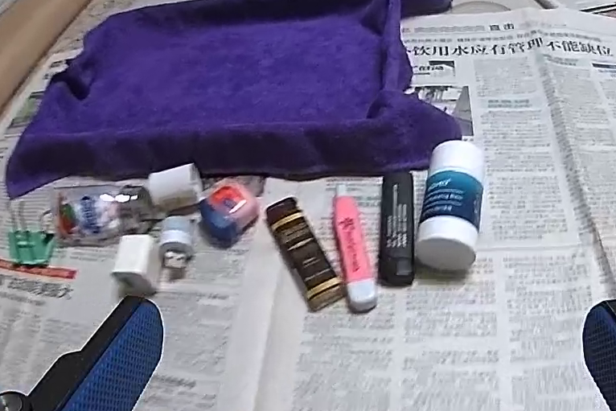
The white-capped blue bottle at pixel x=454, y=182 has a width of 3 cm.
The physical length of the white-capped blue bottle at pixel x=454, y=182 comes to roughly 8 cm.
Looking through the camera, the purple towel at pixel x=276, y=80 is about 42 cm away.
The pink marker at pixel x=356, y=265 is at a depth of 28 cm.
